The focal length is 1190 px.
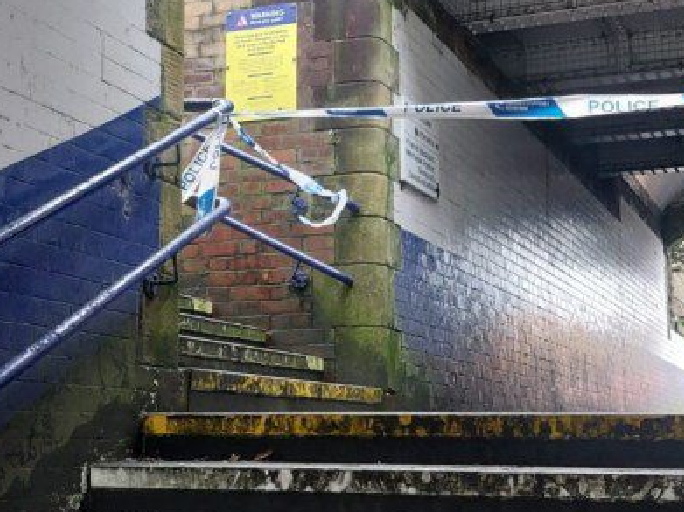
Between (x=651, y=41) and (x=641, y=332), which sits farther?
(x=641, y=332)

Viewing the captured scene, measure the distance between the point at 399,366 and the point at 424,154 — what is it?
1.45 meters

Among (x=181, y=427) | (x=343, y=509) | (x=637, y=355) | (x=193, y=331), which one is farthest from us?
(x=637, y=355)

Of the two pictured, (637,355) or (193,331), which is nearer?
(193,331)

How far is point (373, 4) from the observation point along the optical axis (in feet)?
23.0

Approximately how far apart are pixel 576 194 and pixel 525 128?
201 cm

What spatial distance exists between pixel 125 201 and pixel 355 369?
2.62 m

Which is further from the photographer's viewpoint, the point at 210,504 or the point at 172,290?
the point at 172,290

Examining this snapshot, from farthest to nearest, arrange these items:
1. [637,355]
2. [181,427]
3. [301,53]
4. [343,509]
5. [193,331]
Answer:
[637,355]
[301,53]
[193,331]
[181,427]
[343,509]

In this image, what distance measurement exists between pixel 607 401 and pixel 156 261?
904 cm

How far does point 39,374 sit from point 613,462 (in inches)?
71.1

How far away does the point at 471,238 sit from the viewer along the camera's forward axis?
8.51m

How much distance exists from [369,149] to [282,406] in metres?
2.18

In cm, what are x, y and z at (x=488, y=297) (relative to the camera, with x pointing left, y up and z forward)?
(-106, -30, 882)

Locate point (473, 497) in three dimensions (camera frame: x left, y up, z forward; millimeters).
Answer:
(-370, -689, 3462)

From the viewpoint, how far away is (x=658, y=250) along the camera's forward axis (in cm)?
1729

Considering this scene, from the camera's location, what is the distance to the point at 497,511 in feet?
11.3

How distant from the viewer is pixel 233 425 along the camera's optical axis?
4200 millimetres

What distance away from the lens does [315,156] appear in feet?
22.8

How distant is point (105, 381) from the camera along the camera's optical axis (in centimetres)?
417

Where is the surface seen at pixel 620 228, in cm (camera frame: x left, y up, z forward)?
(-324, 33, 1434)

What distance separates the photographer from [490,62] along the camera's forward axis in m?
9.60

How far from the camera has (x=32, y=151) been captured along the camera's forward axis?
3.81 m
